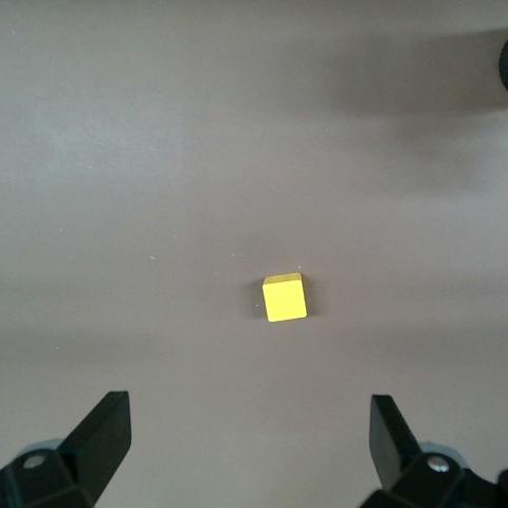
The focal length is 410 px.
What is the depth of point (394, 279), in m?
0.555
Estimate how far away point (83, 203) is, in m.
0.548
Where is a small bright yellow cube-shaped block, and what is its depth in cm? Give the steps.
Pixel: (284, 290)
Endpoints: (264, 300), (304, 294)
Apparent span = √((304 - 264)² + (300 - 294)²) = 40 px
Physical span ≈ 5.0 cm
Depth = focal length · physical span / apparent span = 410 · 5.0 / 40 = 51.2 cm
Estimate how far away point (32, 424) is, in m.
0.605
